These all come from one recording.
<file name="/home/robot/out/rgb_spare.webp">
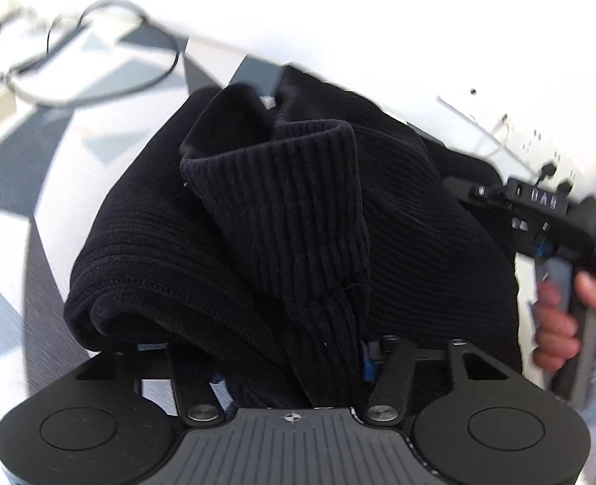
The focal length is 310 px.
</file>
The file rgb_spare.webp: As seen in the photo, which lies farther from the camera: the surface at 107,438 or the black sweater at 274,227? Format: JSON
{"estimate": "black sweater at 274,227"}
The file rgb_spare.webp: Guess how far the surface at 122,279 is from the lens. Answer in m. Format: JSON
{"estimate_m": 0.072}
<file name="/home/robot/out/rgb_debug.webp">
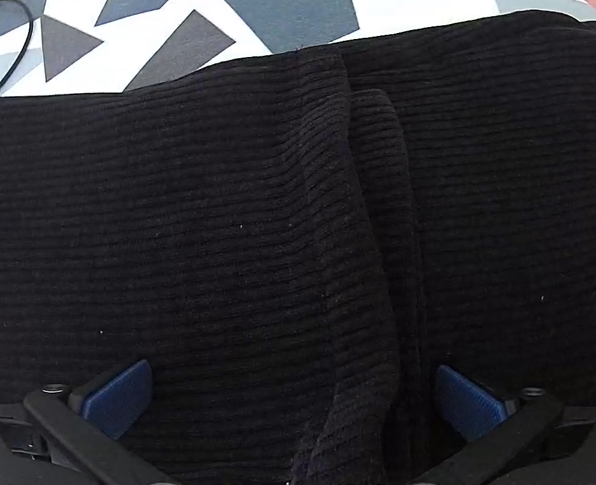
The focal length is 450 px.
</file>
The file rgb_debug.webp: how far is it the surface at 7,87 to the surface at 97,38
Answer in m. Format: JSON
{"estimate_m": 0.072}
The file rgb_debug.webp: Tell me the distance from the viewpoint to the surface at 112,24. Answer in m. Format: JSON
{"estimate_m": 0.256}
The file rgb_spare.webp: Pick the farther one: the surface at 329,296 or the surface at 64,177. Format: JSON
{"estimate": "surface at 64,177"}
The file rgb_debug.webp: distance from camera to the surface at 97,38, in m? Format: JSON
{"estimate_m": 0.250}
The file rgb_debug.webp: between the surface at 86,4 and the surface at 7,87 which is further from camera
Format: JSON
{"estimate": "surface at 86,4"}
